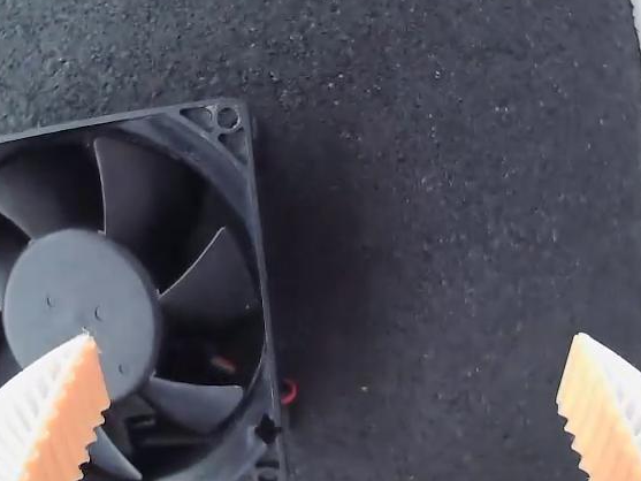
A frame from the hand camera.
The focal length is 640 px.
[request] Compared to pixel (x=100, y=152), how much farther from the lens is pixel (x=463, y=203)?
(a) 1.7 centimetres (b) 3.4 centimetres
[reply] b
[request] What's the camera depth reading for pixel (x=425, y=252)?
(a) 33.6 centimetres (b) 17.0 centimetres (c) 23.9 centimetres (d) 47.2 centimetres
[reply] b
[request] Let me check the distance from pixel (x=274, y=432) to pixel (x=48, y=313).
(a) 3.7 centimetres (b) 6.1 centimetres (c) 1.4 centimetres (d) 2.3 centimetres
[reply] b
